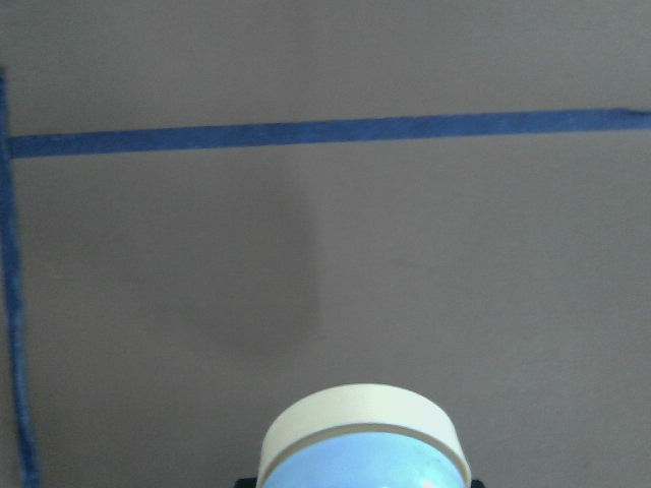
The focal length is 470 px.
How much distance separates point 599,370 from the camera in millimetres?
234

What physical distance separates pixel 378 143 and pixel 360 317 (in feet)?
0.271

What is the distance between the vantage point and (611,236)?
22.7cm

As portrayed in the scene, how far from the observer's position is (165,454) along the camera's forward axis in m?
0.234

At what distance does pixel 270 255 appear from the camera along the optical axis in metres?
0.224

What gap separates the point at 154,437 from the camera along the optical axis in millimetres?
233

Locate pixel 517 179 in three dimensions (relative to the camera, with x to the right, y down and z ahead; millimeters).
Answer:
(90, -32, 222)

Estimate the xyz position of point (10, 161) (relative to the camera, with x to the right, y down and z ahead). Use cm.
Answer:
(-14.4, -3.9, 21.6)

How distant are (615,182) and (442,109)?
90 mm

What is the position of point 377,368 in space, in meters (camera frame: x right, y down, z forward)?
(0.025, 0.059, 0.231)

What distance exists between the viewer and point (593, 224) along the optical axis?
0.226 metres

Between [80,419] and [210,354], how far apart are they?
72 mm

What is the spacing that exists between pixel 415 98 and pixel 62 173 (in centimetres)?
16.7

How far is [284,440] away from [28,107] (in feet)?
0.628

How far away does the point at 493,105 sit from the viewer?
21.8cm

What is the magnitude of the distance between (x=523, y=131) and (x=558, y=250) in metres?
0.059

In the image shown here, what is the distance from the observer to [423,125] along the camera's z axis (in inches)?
8.58

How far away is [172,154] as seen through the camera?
21.8cm
